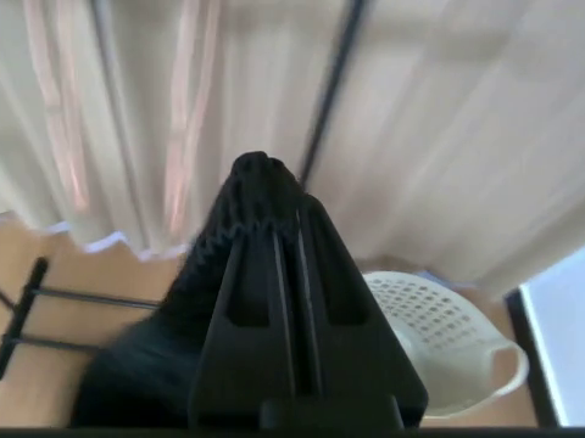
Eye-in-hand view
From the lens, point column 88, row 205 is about 119.3 centimeters away.
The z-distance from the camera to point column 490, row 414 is 131.3 centimeters.
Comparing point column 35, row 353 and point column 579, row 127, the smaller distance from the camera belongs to point column 579, row 127.
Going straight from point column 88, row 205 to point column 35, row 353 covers 48.2 centimeters.
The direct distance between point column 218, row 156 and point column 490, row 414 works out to 116.9 centimeters.
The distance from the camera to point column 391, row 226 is 117.7 centimeters.
